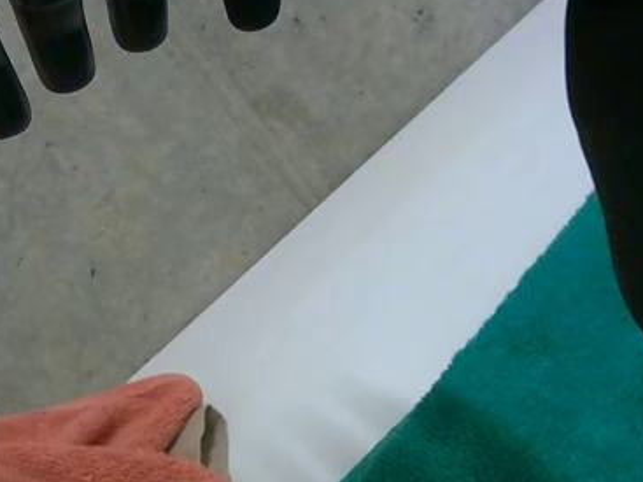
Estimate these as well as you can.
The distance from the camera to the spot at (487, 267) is 37 centimeters.
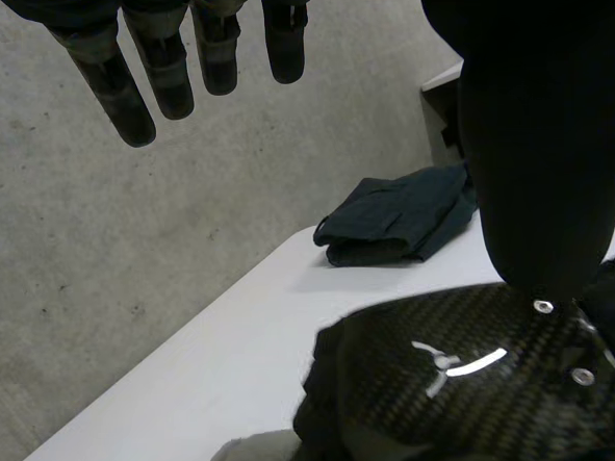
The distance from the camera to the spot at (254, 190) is 91 centimeters.
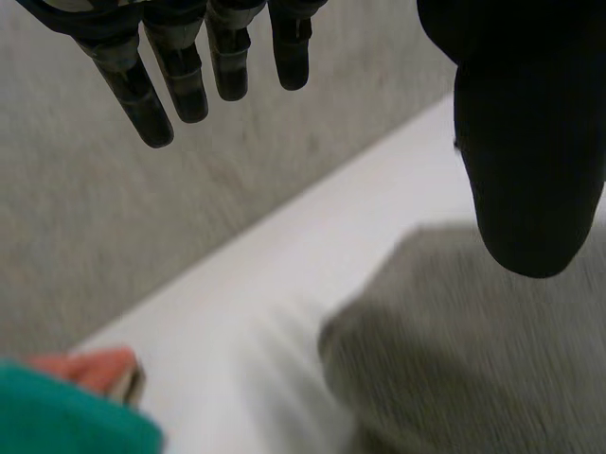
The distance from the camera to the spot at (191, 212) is 64 centimeters.
